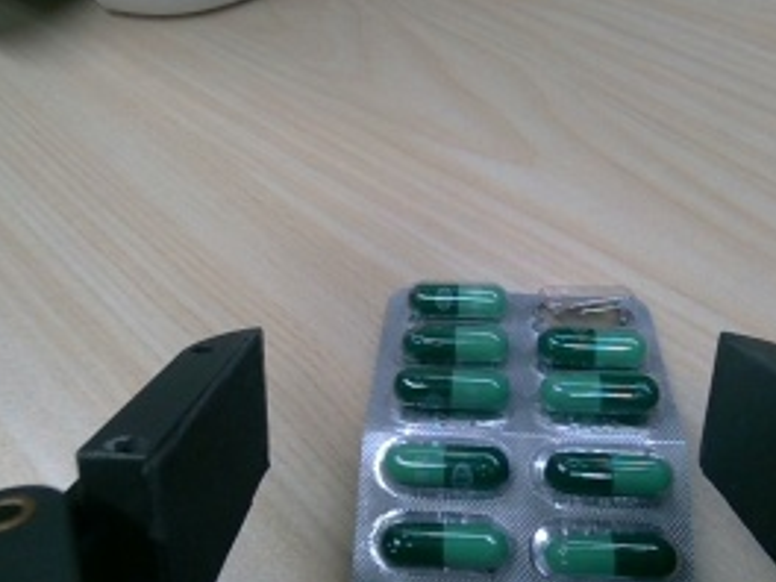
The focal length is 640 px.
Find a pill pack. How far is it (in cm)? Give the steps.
Location: (524, 562)
Opposite edges: (360, 477), (686, 477)
Span in pixels = 686 − 360 = 326 px
True span ≈ 5.7 cm
Depth = focal length × true span ÷ span in pixels = 640 × 5.7 ÷ 326 = 11.2 cm
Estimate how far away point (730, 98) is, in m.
0.174
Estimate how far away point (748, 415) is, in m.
0.085
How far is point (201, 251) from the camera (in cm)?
15.3
